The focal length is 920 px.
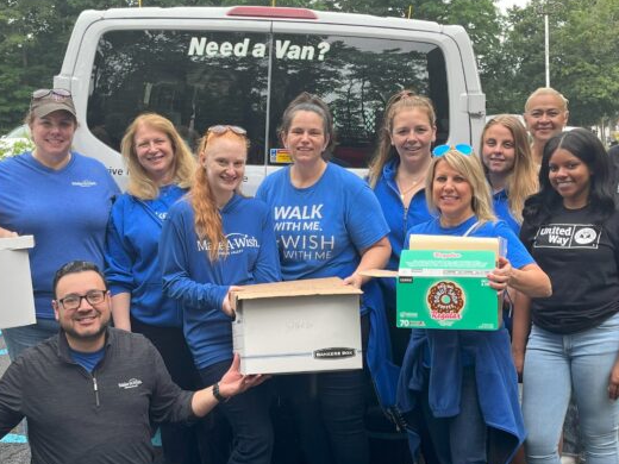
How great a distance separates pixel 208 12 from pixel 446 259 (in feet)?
7.54

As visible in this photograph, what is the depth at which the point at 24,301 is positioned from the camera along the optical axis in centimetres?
323

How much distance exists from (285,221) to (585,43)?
145 ft

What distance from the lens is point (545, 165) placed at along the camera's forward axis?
11.2 feet

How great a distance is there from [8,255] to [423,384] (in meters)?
1.53

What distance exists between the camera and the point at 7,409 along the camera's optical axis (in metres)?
3.19

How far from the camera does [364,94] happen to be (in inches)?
185

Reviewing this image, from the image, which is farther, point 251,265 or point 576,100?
point 576,100

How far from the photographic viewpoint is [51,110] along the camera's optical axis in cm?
351

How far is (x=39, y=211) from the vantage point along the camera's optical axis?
3.54 metres

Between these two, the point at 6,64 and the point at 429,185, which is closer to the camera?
the point at 429,185

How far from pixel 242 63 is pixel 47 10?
41488 mm

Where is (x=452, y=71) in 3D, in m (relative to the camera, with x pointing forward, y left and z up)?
(4.75, -0.75, 0.83)

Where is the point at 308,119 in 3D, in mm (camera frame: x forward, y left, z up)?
(3473, 2, 428)

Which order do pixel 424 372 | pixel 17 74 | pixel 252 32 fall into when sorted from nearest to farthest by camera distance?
1. pixel 424 372
2. pixel 252 32
3. pixel 17 74

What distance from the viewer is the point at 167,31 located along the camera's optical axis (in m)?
4.64

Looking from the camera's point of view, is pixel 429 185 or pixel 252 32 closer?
pixel 429 185

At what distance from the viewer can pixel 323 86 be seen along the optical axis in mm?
4670

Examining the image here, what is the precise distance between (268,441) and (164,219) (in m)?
0.96

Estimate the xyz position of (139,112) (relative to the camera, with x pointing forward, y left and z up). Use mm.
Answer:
(4622, 857, 605)

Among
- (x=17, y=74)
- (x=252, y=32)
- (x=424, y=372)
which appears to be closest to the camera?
(x=424, y=372)

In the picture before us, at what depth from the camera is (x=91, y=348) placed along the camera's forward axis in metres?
3.25

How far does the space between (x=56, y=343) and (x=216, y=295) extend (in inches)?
23.0
